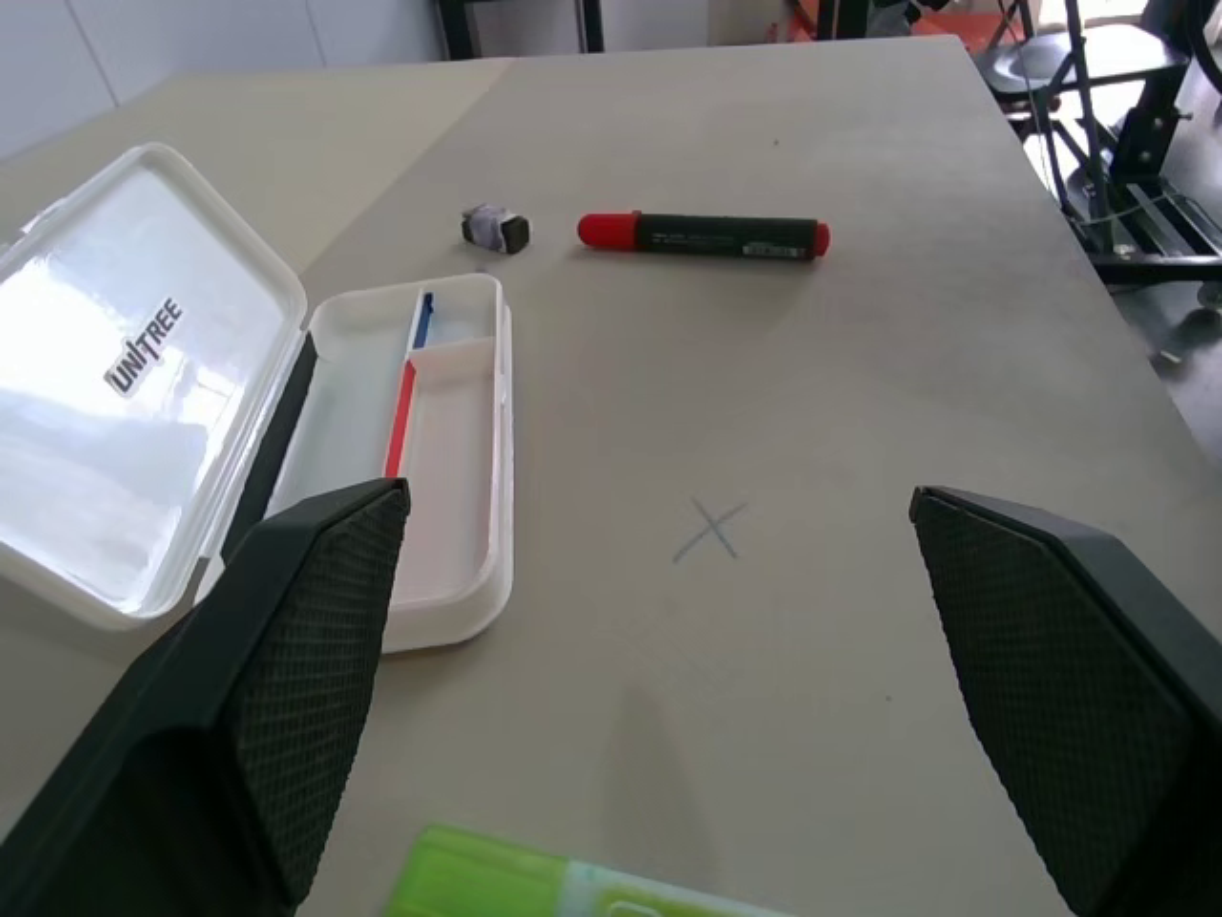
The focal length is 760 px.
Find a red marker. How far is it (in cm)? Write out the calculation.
Position in the image: (736, 237)
Edge pixels: (579, 228), (828, 241)
Apparent span = √((828 − 579)² + (241 − 228)²) = 249 px
Physical span ≈ 12.8 cm
Distance from the camera = focal length × physical span / apparent span = 760 × 12.8 / 249 = 39.1 cm
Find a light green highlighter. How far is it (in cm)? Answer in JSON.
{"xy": [461, 874], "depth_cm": 15.9}
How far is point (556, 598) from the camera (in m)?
0.218
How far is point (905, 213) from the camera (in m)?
0.405
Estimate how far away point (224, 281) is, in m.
0.278
